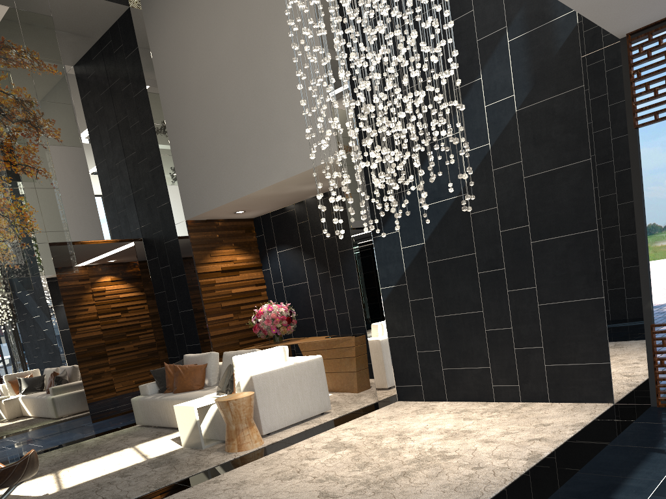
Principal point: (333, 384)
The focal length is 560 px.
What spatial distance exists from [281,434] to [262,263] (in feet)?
14.8

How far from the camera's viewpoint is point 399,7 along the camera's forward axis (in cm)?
532

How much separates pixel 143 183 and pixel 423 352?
5788mm

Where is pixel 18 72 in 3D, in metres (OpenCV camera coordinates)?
(-4.07, -4.03, 7.25)

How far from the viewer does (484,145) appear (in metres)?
5.07

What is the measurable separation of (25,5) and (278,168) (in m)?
4.50

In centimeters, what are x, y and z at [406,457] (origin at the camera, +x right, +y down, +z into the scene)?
(57, 56, 430)

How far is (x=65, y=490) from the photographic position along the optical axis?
504cm

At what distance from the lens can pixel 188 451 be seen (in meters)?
5.76

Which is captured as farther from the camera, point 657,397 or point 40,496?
point 40,496

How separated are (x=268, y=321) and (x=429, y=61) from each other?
422 cm

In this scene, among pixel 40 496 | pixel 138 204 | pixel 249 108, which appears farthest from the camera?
pixel 138 204

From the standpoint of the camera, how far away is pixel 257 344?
9.39m

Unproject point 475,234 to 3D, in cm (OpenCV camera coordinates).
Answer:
(135, -142, 533)

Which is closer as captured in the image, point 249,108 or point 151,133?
point 249,108

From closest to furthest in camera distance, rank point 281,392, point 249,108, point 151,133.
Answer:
point 281,392
point 249,108
point 151,133

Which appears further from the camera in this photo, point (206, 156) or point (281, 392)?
point (206, 156)

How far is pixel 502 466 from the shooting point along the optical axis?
375 cm

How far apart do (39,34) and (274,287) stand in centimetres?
463

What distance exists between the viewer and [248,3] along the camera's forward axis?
662 cm

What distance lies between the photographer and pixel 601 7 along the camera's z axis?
139 inches

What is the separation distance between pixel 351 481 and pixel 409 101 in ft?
10.7

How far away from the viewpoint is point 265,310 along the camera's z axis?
27.8ft
